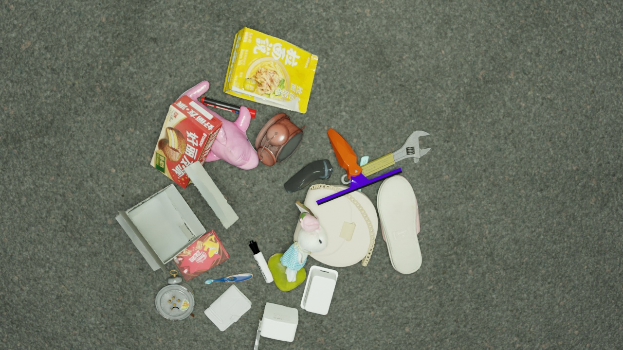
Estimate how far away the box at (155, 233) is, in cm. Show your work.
Opposite edges: (119, 211), (164, 272)
True size ≈ 17.7 cm
Size in pixels = sqrt((164 - 119)^2 + (272 - 211)^2) = 76 px
Focal length ≈ 450 px
Depth = focal length * true size / size in pixels = 450 * 17.7 / 76 = 104.8 cm
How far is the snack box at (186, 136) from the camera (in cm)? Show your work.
Opposite edges: (199, 107), (165, 176)
True size ≈ 19.0 cm
Size in pixels = sqrt((199 - 165)^2 + (176 - 107)^2) = 77 px
Depth = focal length * true size / size in pixels = 450 * 19.0 / 77 = 111.0 cm
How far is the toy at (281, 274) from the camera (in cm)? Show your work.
Opposite edges: (268, 259), (302, 282)
True size ≈ 11.2 cm
Size in pixels = sqrt((302 - 268)^2 + (282 - 259)^2) = 41 px
Depth = focal length * true size / size in pixels = 450 * 11.2 / 41 = 122.9 cm
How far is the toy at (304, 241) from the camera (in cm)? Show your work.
Opposite edges: (308, 208), (288, 281)
True size ≈ 19.1 cm
Size in pixels = sqrt((308 - 288)^2 + (281 - 208)^2) = 76 px
Depth = focal length * true size / size in pixels = 450 * 19.1 / 76 = 113.1 cm
